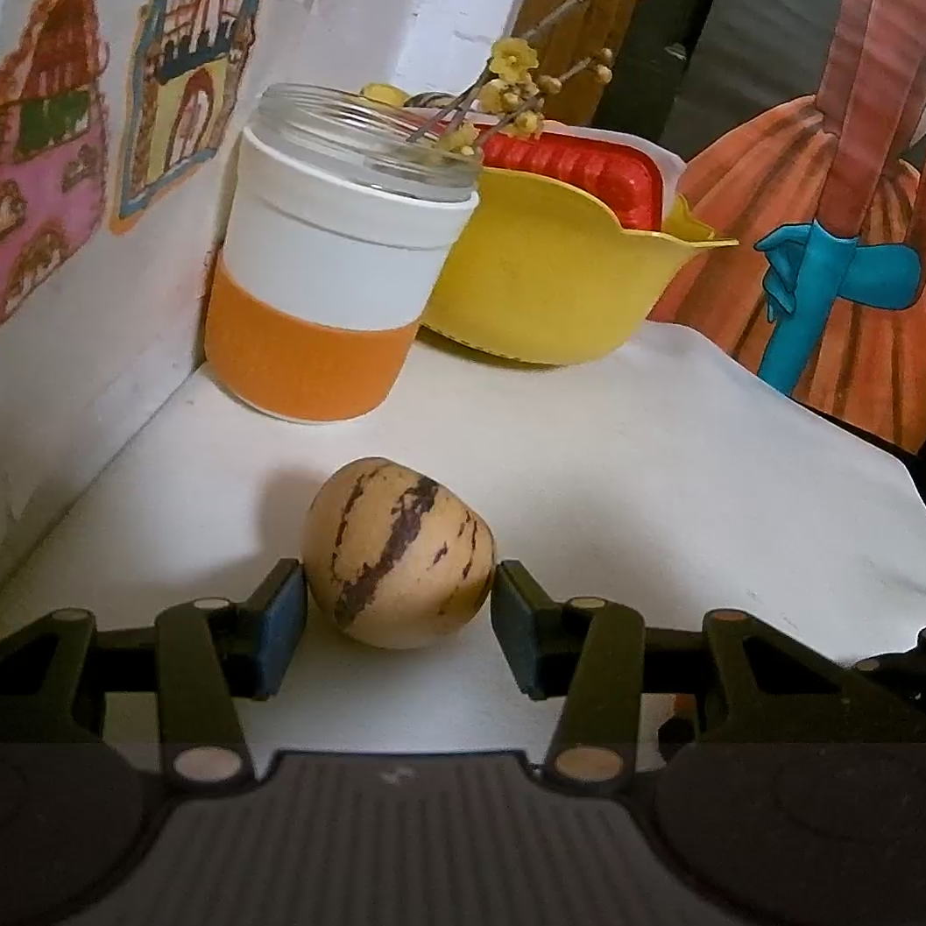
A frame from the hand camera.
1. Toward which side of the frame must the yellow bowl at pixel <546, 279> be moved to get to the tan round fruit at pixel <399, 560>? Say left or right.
left
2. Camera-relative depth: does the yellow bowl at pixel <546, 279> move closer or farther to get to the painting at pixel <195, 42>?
closer
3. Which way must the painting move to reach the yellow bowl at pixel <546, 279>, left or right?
right
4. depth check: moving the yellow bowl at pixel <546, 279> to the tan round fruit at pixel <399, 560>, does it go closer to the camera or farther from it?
closer
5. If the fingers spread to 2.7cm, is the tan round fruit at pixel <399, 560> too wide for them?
yes
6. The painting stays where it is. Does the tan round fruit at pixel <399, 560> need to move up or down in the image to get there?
up
